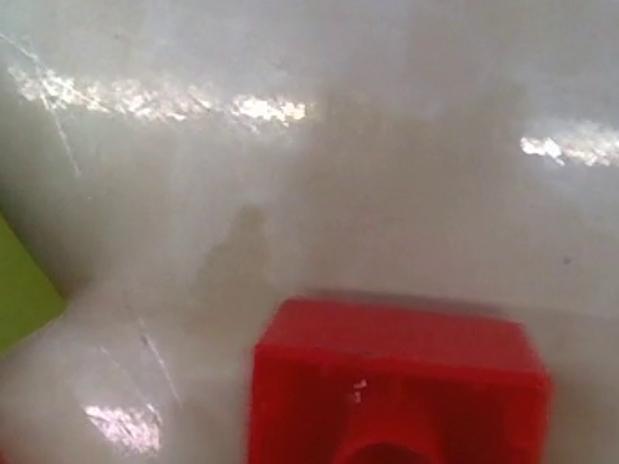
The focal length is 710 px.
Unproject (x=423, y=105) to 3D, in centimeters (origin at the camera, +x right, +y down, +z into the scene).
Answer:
(1.5, -1.6, 9.1)

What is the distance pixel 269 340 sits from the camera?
8.0 cm

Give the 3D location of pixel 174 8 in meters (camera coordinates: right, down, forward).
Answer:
(-0.017, -0.029, 0.093)

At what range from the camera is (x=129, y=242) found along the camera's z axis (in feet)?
0.325

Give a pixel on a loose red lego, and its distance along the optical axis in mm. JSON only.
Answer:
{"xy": [388, 421], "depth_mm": 74}

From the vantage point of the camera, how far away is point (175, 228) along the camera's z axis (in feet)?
0.321

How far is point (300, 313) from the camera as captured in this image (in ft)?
0.295

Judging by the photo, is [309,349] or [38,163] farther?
[38,163]

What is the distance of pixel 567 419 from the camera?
0.312 feet

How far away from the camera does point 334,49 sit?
0.091 metres

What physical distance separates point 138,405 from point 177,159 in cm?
3.6

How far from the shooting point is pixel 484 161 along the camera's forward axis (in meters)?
0.091

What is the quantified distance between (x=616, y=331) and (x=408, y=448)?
0.122 feet

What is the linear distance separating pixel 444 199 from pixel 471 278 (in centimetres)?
1.1

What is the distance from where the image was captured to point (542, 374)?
7.6cm

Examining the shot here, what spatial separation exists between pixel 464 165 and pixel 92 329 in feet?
0.185
